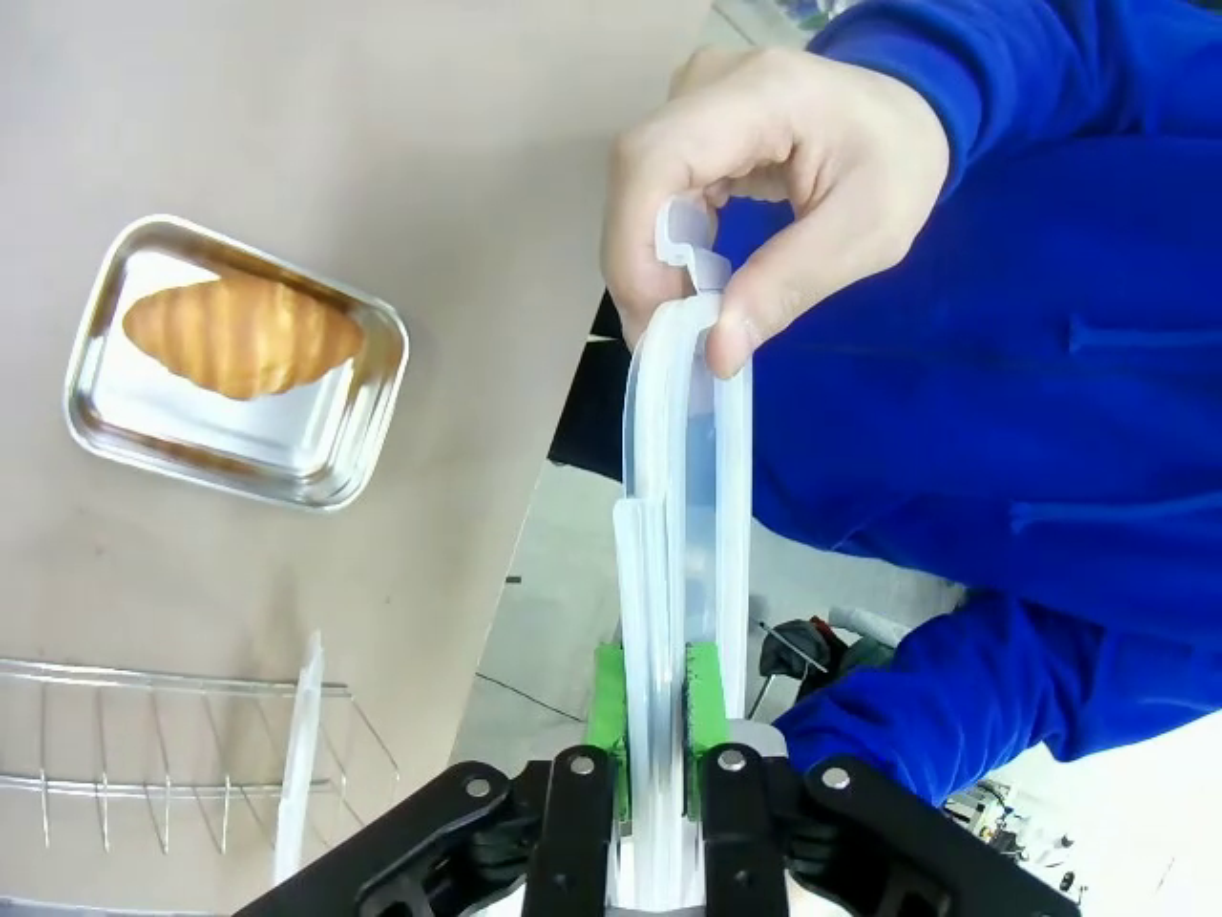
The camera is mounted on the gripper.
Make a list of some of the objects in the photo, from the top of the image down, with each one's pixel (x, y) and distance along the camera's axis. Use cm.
- croissant: [243, 337], 33.2 cm
- metal tray: [317, 446], 41.9 cm
- metal wire rack: [167, 744], 37.7 cm

